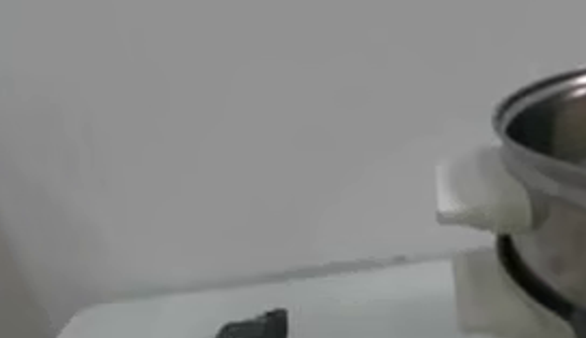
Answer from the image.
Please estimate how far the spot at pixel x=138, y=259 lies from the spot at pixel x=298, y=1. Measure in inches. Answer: 12
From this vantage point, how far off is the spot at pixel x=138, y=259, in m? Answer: 0.76
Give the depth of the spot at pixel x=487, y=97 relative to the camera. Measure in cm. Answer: 67
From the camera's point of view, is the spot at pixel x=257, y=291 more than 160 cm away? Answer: no
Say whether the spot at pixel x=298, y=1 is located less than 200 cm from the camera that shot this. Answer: yes
